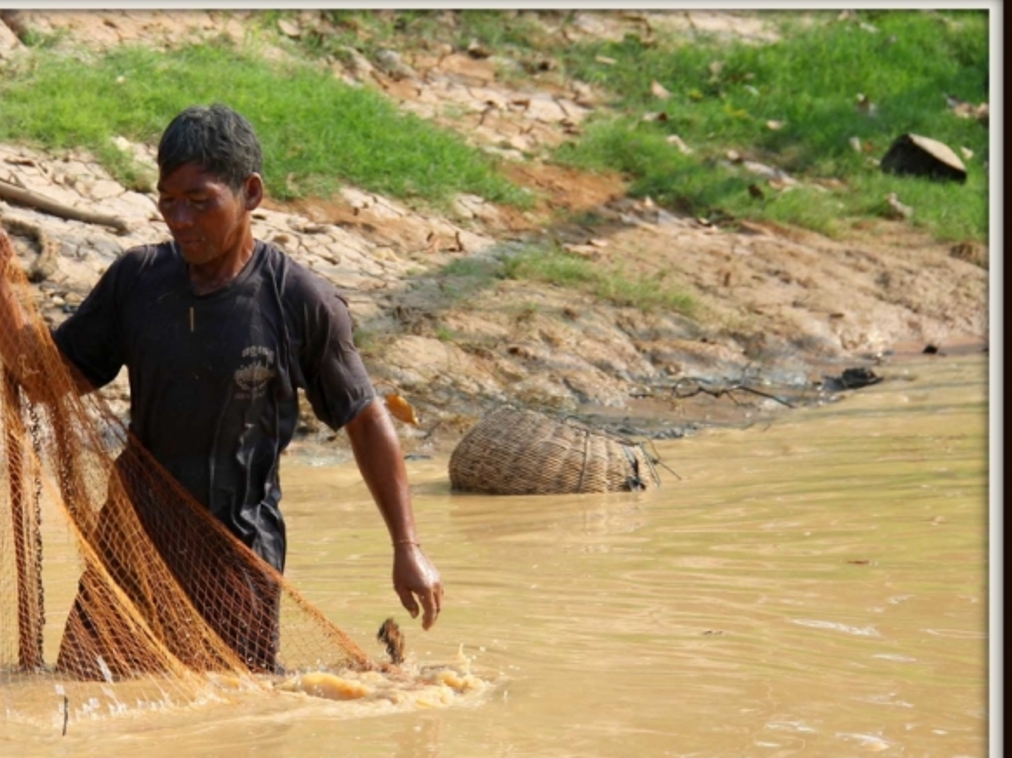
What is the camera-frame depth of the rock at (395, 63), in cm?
2875.0
